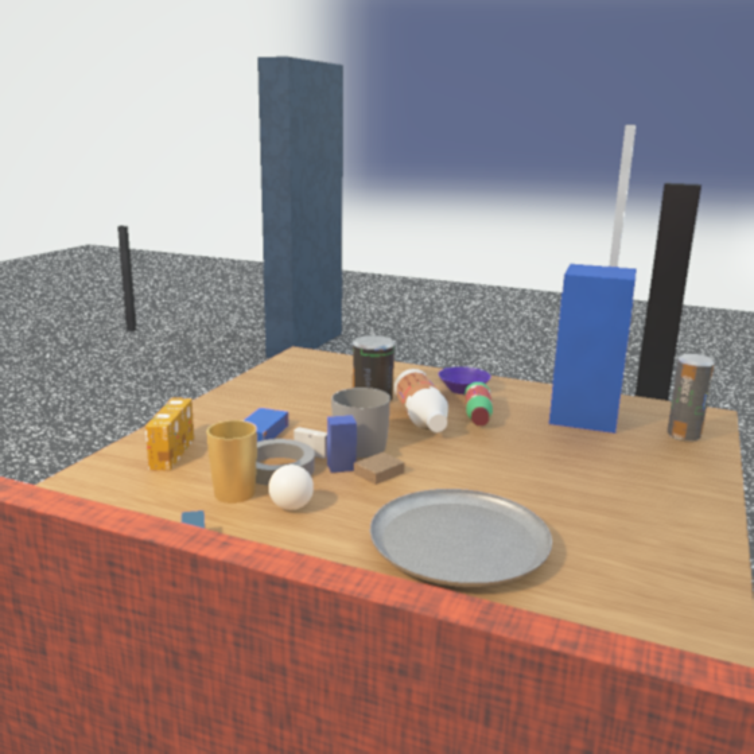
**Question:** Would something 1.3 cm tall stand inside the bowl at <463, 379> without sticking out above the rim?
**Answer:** Yes.

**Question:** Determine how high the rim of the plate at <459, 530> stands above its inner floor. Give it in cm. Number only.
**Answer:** 1.3

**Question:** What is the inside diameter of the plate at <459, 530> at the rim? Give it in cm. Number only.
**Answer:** 21.3

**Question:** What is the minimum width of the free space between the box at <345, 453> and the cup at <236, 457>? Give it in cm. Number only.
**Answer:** 11.0

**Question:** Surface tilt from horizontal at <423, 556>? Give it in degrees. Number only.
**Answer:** 0

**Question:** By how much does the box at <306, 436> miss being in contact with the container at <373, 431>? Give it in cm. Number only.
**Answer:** 1.5

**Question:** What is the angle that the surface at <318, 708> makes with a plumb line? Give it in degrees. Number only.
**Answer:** 0

